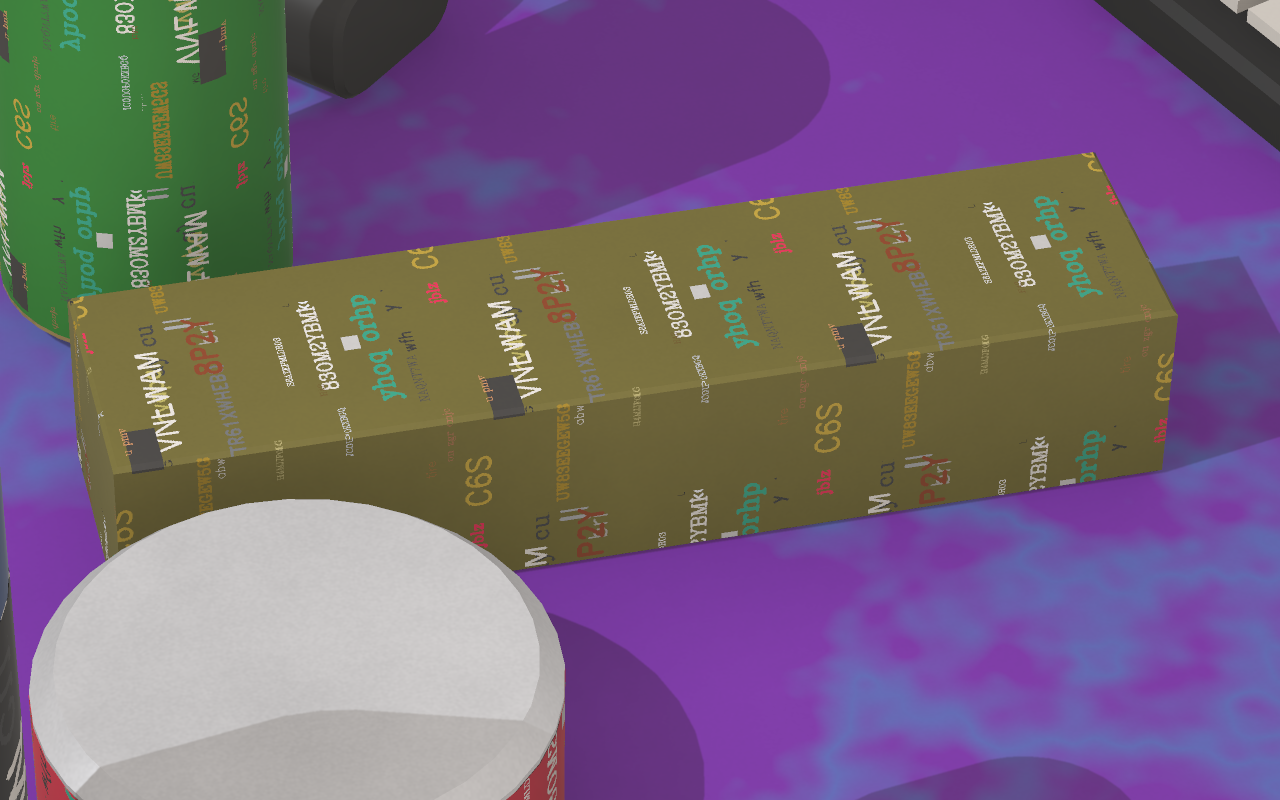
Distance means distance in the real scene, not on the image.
<question>What distance separates the point at (886, 338) from the point at (1176, 234)? Roughly is fine.</question>
<answer>~4 inches</answer>
<question>The point at (808, 331) — depth? Roughly is fine.</question>
<answer>Roughly 36 inches.</answer>
<question>How far is it from the point at (268, 121) over to the box @ (650, 370)? Roughly is fine.</question>
<answer>Around 3 inches.</answer>
<question>Estimate how far from the lens the box @ (650, 370) is. Roughly is fine.</question>
<answer>The depth is 36 inches.</answer>
<question>What's the camera's distance to the point at (1103, 22)? Roughly is fine.</question>
<answer>Roughly 41 inches.</answer>
